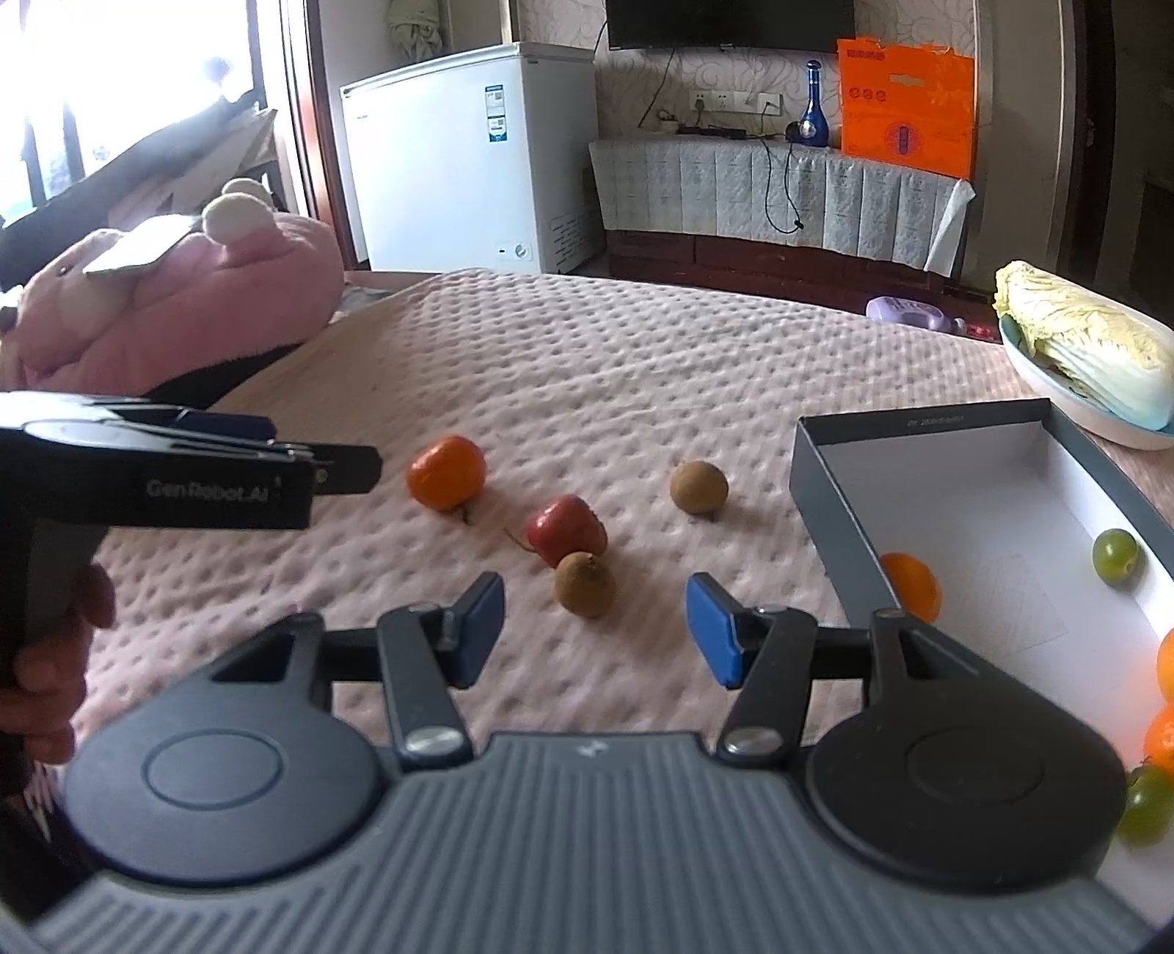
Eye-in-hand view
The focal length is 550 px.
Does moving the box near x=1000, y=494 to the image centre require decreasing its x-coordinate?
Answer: Yes
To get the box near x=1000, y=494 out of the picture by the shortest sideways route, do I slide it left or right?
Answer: Right
